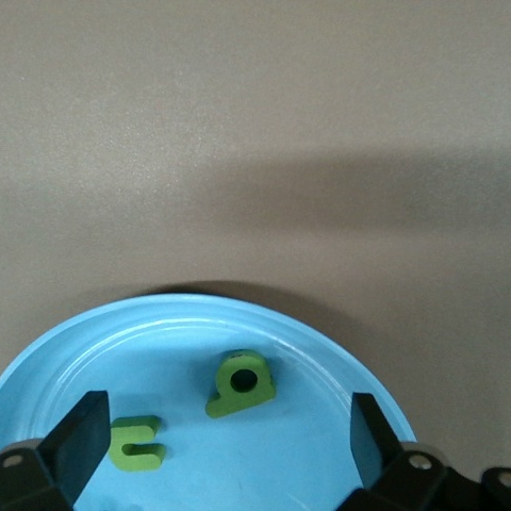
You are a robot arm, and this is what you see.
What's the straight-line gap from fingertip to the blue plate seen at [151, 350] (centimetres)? 4.6 centimetres.
